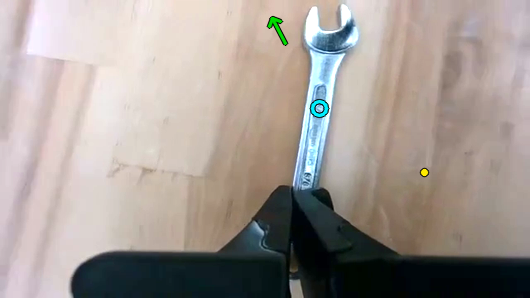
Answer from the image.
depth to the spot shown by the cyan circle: 10 cm
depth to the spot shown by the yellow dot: 10 cm
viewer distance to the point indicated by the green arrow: 10 cm
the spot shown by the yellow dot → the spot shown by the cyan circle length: 5 cm
